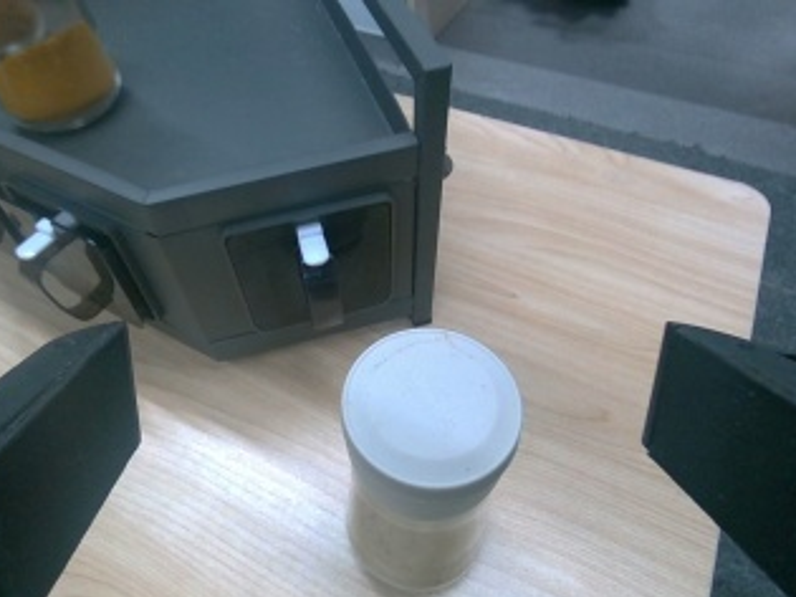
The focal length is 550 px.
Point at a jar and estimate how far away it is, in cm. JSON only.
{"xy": [430, 456], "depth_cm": 20.9}
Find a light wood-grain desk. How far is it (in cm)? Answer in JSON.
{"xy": [590, 266], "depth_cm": 46.1}
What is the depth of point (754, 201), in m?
0.49
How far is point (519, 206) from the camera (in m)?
0.51
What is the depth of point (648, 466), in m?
0.35
